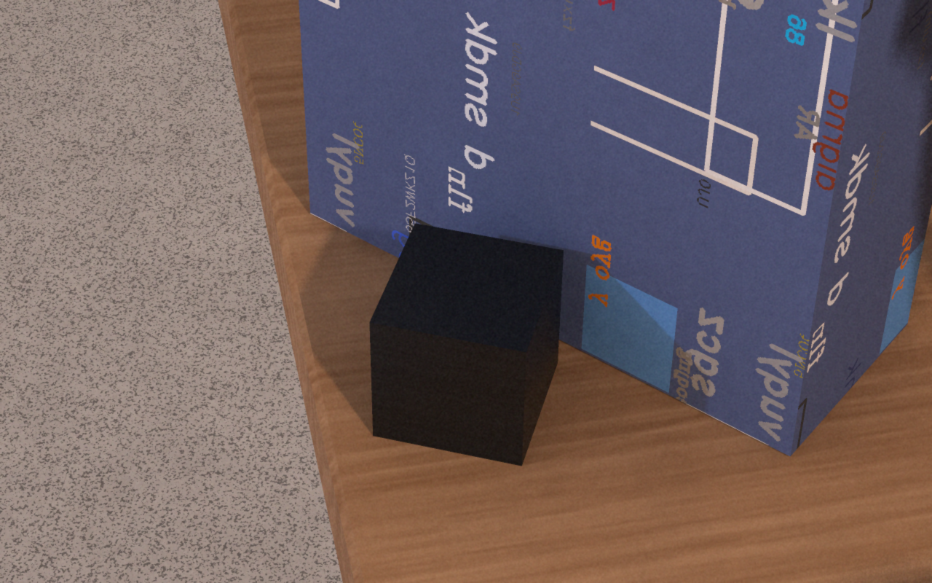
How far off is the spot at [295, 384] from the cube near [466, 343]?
Approximately 1.342m.
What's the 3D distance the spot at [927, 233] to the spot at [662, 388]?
Approximately 0.104m.
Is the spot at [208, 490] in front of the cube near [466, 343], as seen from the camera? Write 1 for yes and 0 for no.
0
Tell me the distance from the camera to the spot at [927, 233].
Approximately 0.581m.
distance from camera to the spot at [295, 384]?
Approximately 1.821m.
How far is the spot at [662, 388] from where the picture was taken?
Approximately 0.530m.
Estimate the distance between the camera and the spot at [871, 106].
Approximately 0.455m.
